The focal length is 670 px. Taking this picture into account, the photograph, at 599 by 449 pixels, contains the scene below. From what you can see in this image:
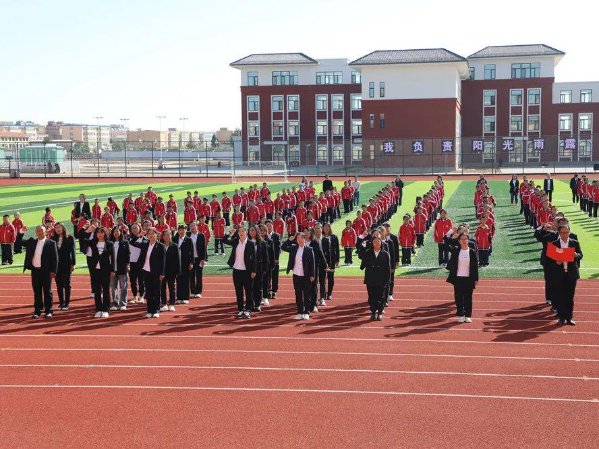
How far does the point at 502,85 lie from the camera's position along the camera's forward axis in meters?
79.2

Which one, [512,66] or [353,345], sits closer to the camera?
[353,345]

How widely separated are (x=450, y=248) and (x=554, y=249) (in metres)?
1.80

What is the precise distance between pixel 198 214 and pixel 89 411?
1598cm

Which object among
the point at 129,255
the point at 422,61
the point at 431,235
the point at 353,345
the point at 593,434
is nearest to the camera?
the point at 593,434

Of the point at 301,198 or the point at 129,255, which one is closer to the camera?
the point at 129,255

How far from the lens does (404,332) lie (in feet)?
37.5

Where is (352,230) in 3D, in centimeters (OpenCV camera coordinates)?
(140, 17, 1782)

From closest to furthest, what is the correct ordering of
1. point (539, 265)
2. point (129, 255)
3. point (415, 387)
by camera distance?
1. point (415, 387)
2. point (129, 255)
3. point (539, 265)

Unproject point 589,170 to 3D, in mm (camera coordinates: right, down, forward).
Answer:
(27843, -5206, 64216)

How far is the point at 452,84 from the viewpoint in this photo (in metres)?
70.3

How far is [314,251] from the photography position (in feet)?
41.3

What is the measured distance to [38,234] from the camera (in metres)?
12.6

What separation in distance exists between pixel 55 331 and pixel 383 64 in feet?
208

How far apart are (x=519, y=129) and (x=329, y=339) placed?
7367 cm

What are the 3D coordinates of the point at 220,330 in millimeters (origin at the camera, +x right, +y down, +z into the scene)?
(-1368, 1850, 11714)

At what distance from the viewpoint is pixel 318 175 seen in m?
60.5

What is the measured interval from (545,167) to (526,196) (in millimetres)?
46370

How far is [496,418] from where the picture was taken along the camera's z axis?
7631 millimetres

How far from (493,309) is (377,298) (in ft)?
8.25

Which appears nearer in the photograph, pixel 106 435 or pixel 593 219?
pixel 106 435

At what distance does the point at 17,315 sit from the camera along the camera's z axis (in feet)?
43.4

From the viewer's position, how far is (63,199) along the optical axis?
40522 mm
